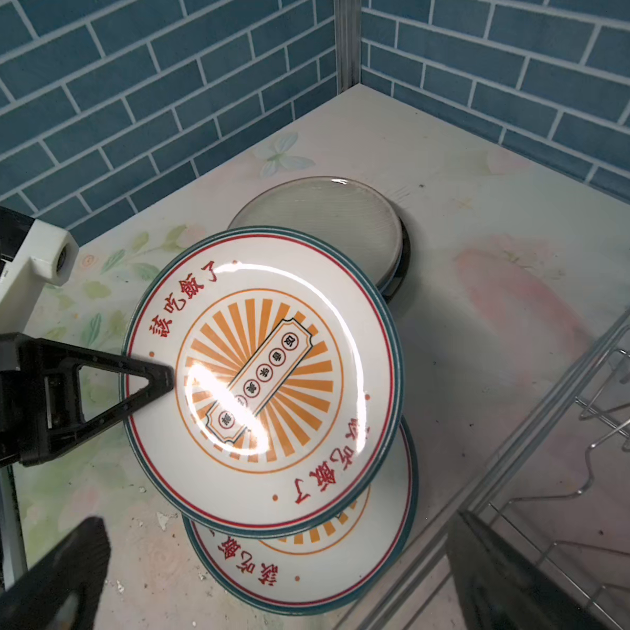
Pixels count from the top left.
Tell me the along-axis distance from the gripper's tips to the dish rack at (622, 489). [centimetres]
12.4 cm
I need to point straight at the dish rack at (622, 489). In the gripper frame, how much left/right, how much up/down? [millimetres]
268 mm to the right, then 133 mm down
